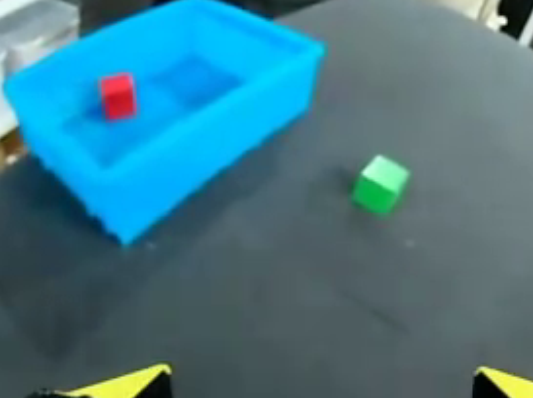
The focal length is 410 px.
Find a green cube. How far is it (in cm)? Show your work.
Pixel: (381, 184)
Opposite edges: (366, 209), (393, 161)
Span in pixels = sqrt((393 - 366)**2 + (209 - 161)**2) = 55 px
Actual span ~ 4.3 cm
Depth = focal length * actual span / span in pixels = 410 * 4.3 / 55 = 32.1 cm
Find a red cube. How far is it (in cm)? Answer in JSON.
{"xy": [120, 96], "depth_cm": 31.4}
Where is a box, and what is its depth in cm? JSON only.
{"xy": [178, 162], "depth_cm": 26.0}
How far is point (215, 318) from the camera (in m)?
0.239
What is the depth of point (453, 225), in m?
0.331
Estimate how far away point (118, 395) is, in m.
0.080
